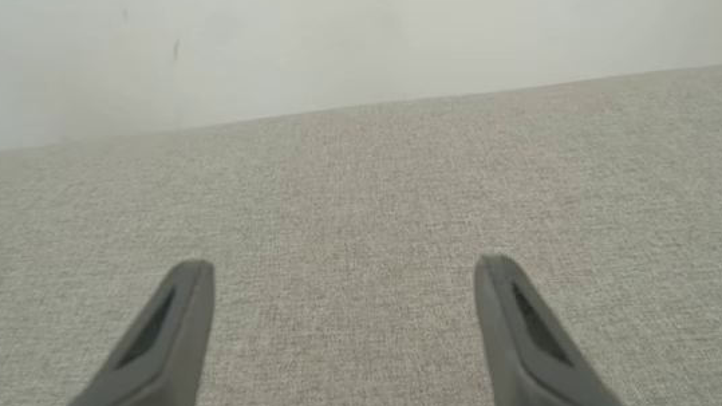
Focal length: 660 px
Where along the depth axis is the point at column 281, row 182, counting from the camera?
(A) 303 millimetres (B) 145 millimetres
(A) 303 millimetres

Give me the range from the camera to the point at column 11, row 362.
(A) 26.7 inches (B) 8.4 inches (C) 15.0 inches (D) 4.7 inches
(B) 8.4 inches

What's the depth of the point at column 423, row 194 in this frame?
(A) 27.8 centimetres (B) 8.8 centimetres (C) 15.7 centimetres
(A) 27.8 centimetres

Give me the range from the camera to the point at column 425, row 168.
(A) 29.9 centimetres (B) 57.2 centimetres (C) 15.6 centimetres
(A) 29.9 centimetres

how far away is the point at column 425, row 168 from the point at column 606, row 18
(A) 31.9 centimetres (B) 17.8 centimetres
(A) 31.9 centimetres

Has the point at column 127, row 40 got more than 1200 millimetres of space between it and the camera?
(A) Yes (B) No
(B) No

